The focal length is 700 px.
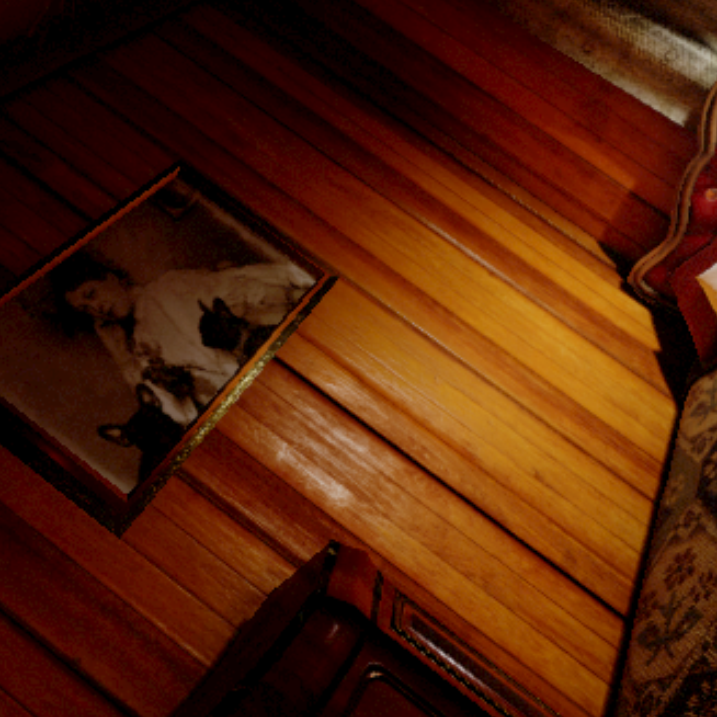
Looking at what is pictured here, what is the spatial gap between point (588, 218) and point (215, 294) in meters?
1.64

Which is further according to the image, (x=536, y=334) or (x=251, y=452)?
(x=536, y=334)

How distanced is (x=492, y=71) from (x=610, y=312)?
100cm

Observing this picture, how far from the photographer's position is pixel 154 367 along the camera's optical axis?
176 cm

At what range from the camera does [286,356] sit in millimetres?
1971

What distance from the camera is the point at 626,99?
253cm

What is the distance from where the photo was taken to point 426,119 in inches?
114

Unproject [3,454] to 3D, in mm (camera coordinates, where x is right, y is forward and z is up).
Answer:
(-797, 1500, -215)

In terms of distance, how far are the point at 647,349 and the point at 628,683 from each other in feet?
4.21

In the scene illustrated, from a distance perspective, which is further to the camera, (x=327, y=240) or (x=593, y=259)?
(x=593, y=259)

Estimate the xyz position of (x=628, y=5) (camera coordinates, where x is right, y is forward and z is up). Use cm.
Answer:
(84, 229, 112)

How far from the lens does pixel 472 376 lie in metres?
2.23

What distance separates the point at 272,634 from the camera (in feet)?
3.67

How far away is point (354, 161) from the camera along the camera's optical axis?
257 centimetres

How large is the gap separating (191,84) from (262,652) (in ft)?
6.68

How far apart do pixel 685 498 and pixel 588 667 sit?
1.77 ft

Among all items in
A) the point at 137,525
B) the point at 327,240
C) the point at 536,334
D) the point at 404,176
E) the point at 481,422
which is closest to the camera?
the point at 137,525

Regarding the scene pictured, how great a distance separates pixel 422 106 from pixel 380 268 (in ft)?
3.06

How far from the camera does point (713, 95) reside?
2.26 m

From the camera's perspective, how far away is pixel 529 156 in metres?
2.81

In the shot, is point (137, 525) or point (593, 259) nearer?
point (137, 525)

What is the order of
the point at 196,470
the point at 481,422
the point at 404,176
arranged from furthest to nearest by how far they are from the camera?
the point at 404,176, the point at 481,422, the point at 196,470

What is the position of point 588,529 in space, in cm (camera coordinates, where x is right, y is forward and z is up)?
(64, 210, -48)
